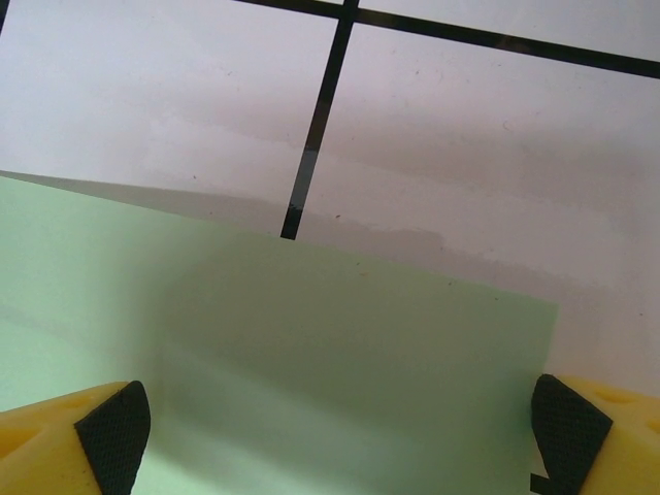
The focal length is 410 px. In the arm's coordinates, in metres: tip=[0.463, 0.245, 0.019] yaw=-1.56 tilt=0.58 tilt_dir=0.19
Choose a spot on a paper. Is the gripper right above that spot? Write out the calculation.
Paper: pixel (303, 368)
Going straight down, the gripper lands at: (341, 395)
Gap right in the image ≈ -0.010 m
Gap up in the image ≈ 0.006 m
Image right, in the arm's axes = (cos(yaw), sin(yaw)) = (cos(-1.56), sin(-1.56)) = (0.011, -1.000)
Image up, in the arm's axes = (-sin(yaw), cos(yaw)) = (1.000, 0.011)
Move = gap right × image right + gap up × image up = -0.010 × (0.011, -1.000) + 0.006 × (1.000, 0.011) = (0.006, 0.010) m
Goal = tip + move = (0.463, 0.245) + (0.006, 0.010) = (0.469, 0.255) m
Length of the move = √(0.006² + 0.010²) = 0.012 m
Lined up (within 0.02 m)? 0.012 < 0.02, so yes
